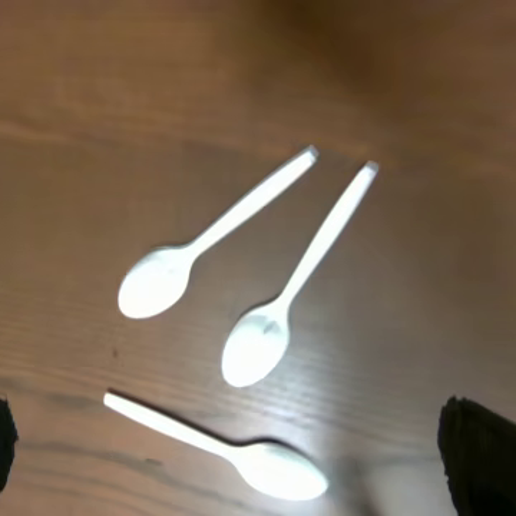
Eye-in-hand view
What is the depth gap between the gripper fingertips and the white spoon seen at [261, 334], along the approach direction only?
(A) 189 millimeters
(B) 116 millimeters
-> (A)
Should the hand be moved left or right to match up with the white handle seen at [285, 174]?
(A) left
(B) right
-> (B)
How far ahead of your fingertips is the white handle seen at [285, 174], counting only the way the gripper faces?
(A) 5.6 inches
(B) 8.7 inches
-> (B)
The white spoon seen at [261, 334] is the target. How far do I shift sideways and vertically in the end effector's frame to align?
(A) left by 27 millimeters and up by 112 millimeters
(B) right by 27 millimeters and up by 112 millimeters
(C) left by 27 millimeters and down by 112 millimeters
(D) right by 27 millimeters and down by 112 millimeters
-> (D)
